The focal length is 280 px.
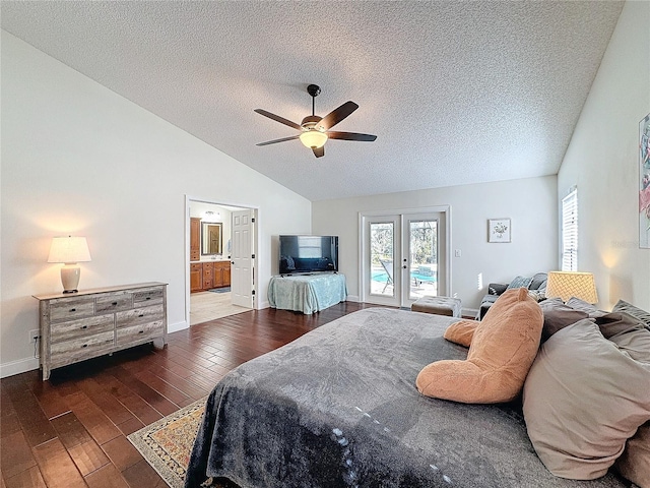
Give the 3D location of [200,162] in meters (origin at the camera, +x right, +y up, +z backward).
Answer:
(-1.99, 1.30, -4.46)

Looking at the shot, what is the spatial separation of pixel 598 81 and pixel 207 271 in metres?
7.92

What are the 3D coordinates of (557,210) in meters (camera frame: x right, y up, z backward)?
(3.56, 0.51, -4.29)

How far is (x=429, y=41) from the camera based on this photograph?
222 centimetres

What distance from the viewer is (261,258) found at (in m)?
5.52

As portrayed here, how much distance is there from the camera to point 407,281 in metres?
5.66

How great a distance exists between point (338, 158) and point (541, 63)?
269 cm

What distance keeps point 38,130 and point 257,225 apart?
3.16 m

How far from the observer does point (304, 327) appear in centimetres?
429

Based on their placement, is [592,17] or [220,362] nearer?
[592,17]

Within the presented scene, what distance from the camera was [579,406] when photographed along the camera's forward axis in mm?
837

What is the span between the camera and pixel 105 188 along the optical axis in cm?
346

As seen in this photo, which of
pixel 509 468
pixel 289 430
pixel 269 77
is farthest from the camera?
pixel 269 77

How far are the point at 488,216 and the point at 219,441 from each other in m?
4.99

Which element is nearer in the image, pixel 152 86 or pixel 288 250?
pixel 152 86

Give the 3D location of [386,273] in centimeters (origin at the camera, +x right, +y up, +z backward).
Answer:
(130, -63, -592)

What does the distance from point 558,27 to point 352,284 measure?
16.4 ft

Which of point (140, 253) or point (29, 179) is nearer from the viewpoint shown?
point (29, 179)

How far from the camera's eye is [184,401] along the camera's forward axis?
229 centimetres

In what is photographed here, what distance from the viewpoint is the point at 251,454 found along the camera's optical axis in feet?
4.11

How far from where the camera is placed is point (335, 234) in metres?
6.47

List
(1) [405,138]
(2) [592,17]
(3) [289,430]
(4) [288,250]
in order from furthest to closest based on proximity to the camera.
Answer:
(4) [288,250] → (1) [405,138] → (2) [592,17] → (3) [289,430]

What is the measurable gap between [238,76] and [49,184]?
92.9 inches
